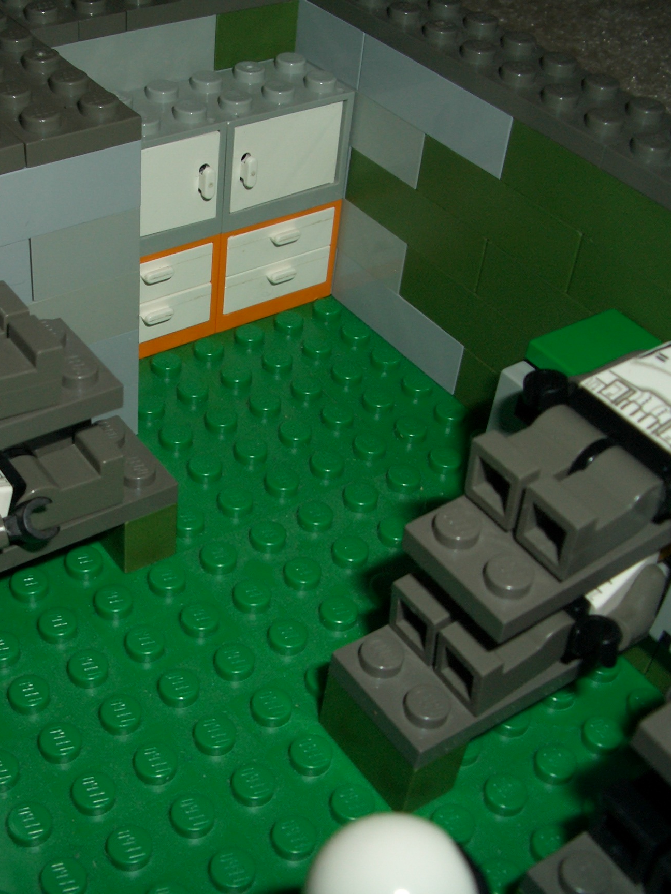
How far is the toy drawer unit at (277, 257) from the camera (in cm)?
20.7
